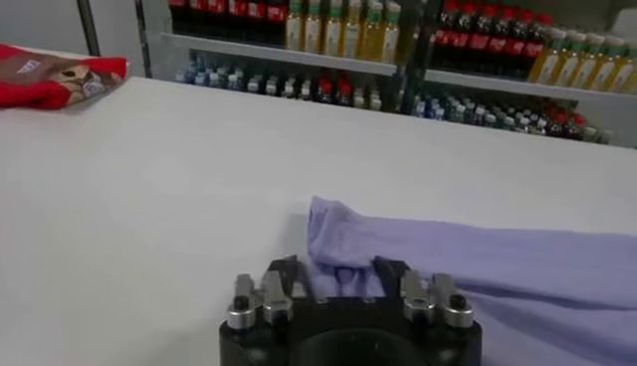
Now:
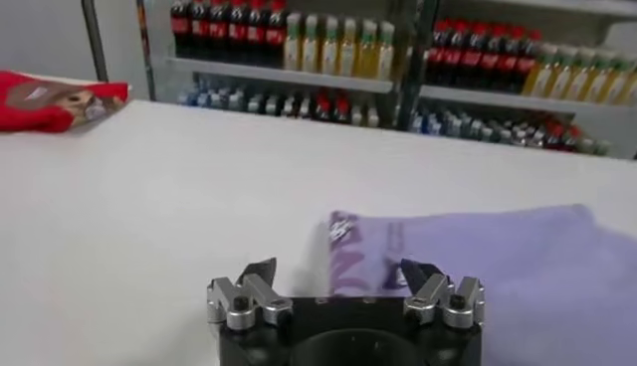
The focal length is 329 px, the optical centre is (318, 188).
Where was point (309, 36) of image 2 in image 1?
[311, 14]
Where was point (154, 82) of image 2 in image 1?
[150, 58]
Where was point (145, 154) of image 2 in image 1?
[149, 135]
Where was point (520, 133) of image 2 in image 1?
[523, 120]
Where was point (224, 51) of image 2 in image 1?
[223, 28]
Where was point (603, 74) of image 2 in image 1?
[611, 61]
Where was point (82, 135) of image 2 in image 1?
[78, 113]
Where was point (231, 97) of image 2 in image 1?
[230, 77]
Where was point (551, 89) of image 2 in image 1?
[558, 75]
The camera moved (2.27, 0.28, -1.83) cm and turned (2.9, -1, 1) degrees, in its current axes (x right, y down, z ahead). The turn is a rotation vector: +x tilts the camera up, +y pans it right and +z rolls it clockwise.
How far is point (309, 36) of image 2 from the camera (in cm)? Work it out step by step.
Match in image 1: (311, 14)
Lens distortion: small
With the camera's turn undone = (311, 14) rotated by (-2.9, 1, -1) degrees = (314, 35)
Disparity in x = 314 - 309 = 5 px, too small to triangulate
Depth by eye ~ 123.6 cm
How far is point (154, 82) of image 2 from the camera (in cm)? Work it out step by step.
Match in image 1: (150, 58)
Lens distortion: small
With the camera's turn undone = (150, 58) rotated by (-2.9, 1, -1) degrees = (158, 81)
Disparity in x = 158 - 154 = 4 px, too small to triangulate
Depth by eye ~ 124.7 cm
